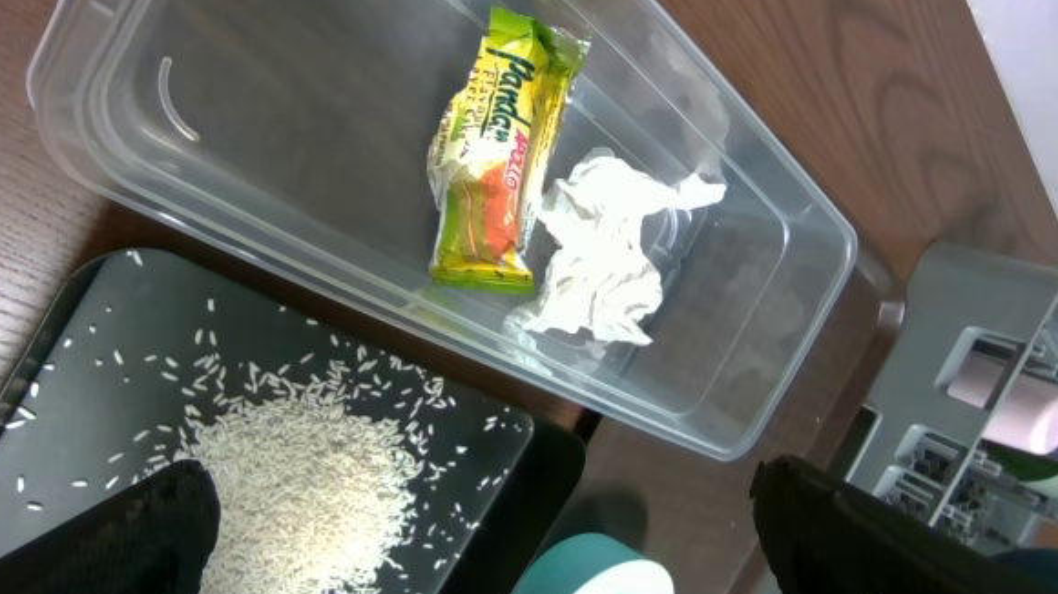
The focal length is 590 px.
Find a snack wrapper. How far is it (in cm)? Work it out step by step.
Position in the image: (495, 141)
Opposite edges: (434, 137), (546, 162)
Apparent span = √((546 − 434)² + (162 − 137)²) = 115 px
Physical span ≈ 5.2 cm
Depth = focal length × physical span / apparent span = 590 × 5.2 / 115 = 26.7 cm
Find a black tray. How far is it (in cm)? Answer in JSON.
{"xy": [130, 307], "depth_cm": 23.7}
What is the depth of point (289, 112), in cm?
24.8
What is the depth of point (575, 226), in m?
0.29
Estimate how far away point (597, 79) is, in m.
0.30
